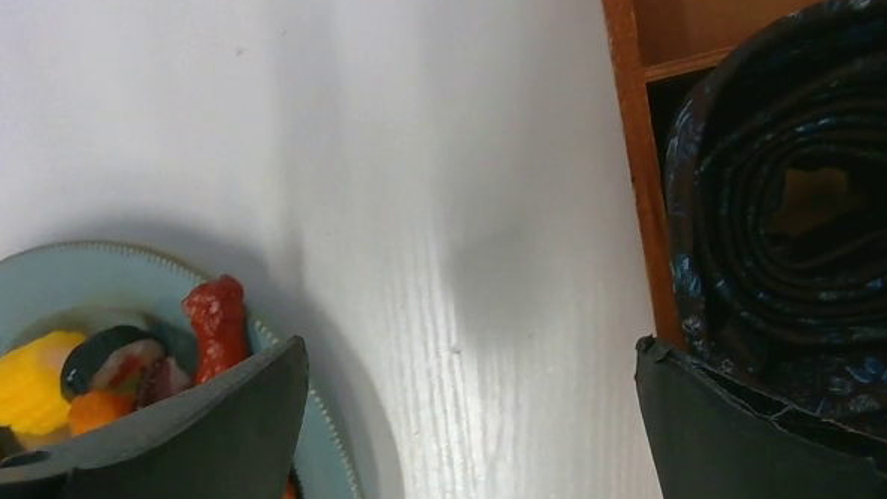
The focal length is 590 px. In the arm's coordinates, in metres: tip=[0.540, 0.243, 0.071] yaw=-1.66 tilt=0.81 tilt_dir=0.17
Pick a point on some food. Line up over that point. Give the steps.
Food: pixel (35, 408)
Going straight down, the gripper lands at: (512, 310)
Gap right in the picture ≈ -0.174 m
Gap up in the picture ≈ -0.040 m
Picture right, in the arm's axes = (cos(yaw), sin(yaw)) = (cos(-1.66), sin(-1.66)) = (-0.089, -0.996)
Picture up, in the arm's axes = (-sin(yaw), cos(yaw)) = (0.996, -0.089)
Move = gap right × picture right + gap up × picture up = -0.174 × (-0.089, -0.996) + (-0.040) × (0.996, -0.089) = (-0.024, 0.177) m
New position = tip + move = (0.540, 0.243) + (-0.024, 0.177) = (0.516, 0.420) m
Length of the move = √((-0.024)² + 0.177²) = 0.179 m
Lined up already (within 0.02 m)? 0.179 ≥ 0.02, so no
